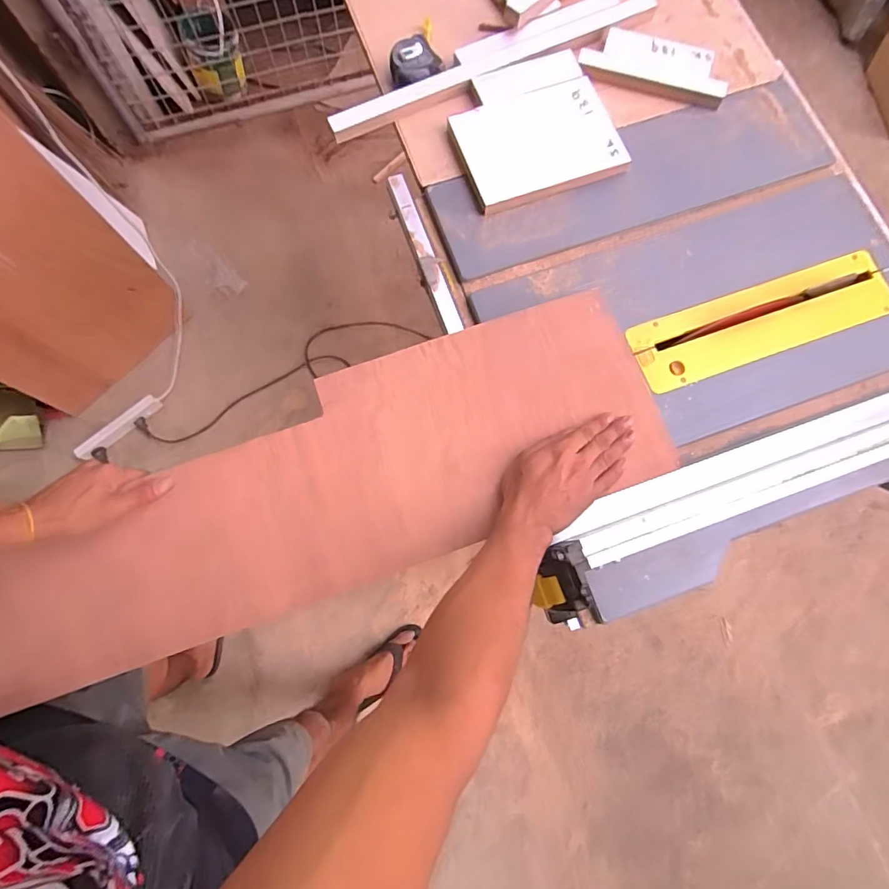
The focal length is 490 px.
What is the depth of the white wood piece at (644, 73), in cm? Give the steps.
Endpoints: (580, 49), (728, 86)
True size ≈ 21.8 cm
Size in pixels = √((728 - 580)² + (86 - 49)²) = 153 px
Distance = focal length × true size / size in pixels = 490 × 21.8 / 153 = 69.8 cm
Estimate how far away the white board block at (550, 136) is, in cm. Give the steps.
Endpoints: (461, 167), (611, 120)
True size ≈ 21.4 cm
Size in pixels = √((611 - 461)² + (167 - 120)²) = 157 px
Distance = focal length × true size / size in pixels = 490 × 21.4 / 157 = 66.8 cm
